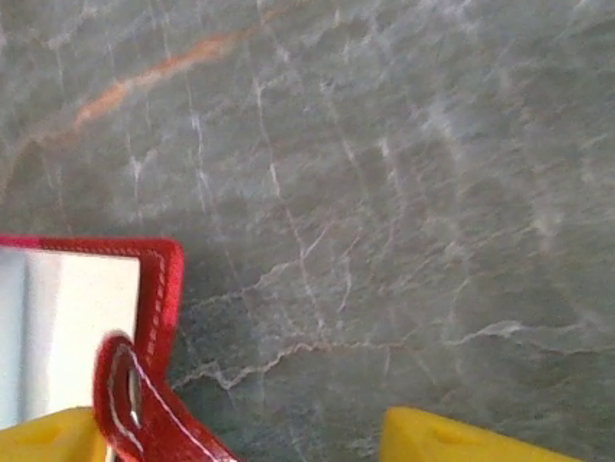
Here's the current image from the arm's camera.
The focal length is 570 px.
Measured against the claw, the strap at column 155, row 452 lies left.
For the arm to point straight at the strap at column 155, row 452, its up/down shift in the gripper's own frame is 0.4 inches down.
